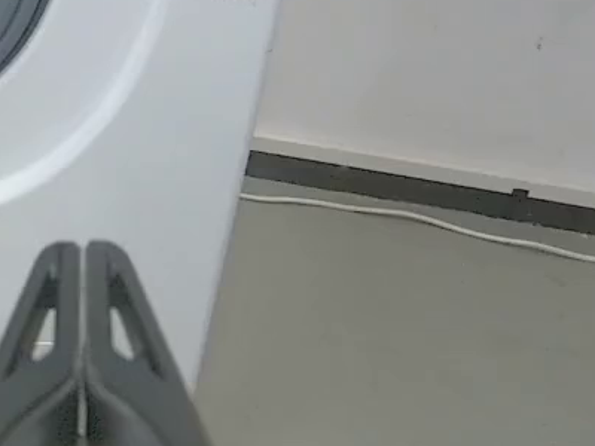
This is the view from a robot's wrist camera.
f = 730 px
* **farther item, the spot at pixel (143, 23) vs the spot at pixel (494, 405):** The spot at pixel (494, 405)
* **depth gap the spot at pixel (397, 58) vs the spot at pixel (194, 33):** 58.1 cm
* **camera depth of the spot at pixel (357, 286):** 96.1 cm
* **the spot at pixel (454, 366) depth:** 88.4 cm
* **the spot at pixel (502, 109) camera distance:** 104.3 cm
